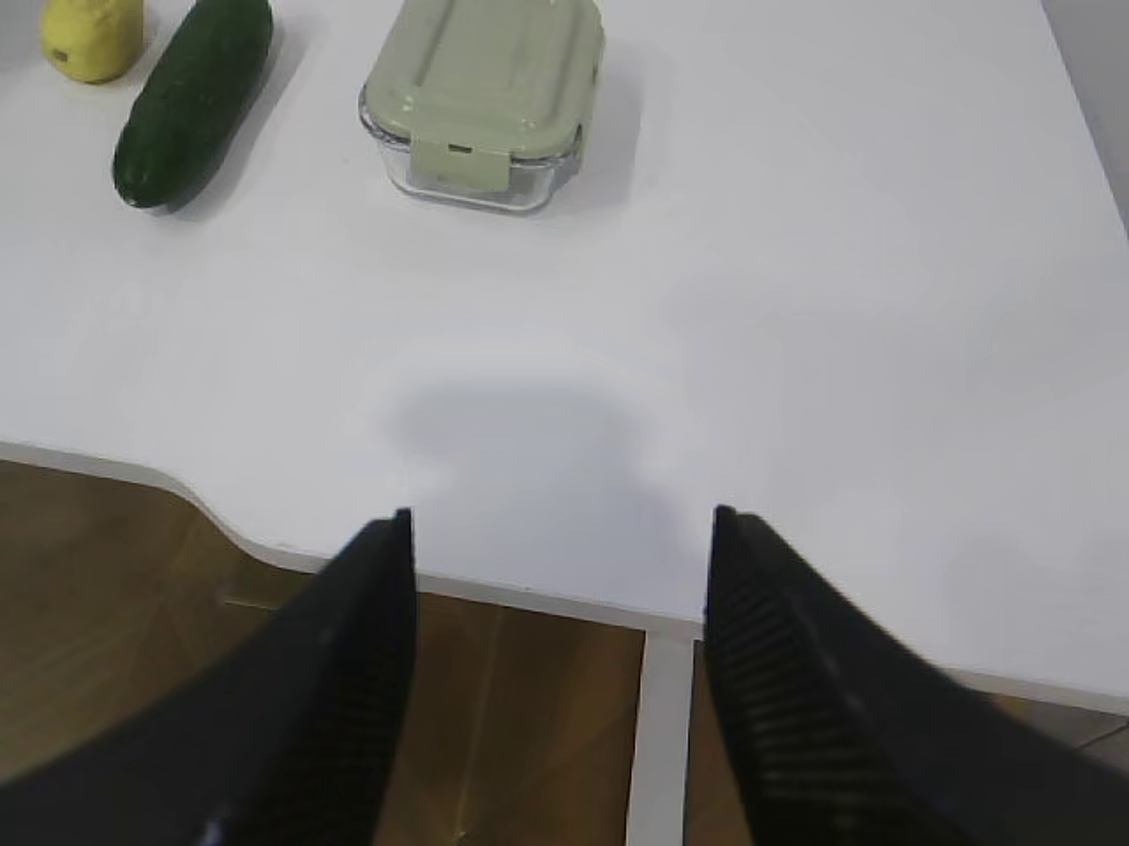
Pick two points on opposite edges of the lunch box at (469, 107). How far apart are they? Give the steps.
Real size ≈ 10.9 cm
Opposite edges: (358, 107), (591, 107)
Size in the image = 591 - 358 = 233 px
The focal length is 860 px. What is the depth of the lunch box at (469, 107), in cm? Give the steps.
Distance = focal length × real size / size in the image = 860 × 10.9 / 233 = 40.2 cm
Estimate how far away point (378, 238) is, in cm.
42.3
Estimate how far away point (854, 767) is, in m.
0.070
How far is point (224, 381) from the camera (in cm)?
36.7
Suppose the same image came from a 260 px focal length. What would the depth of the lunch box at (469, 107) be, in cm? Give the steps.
Distance = focal length × real size / size in the image = 260 × 10.9 / 233 = 12.2 cm
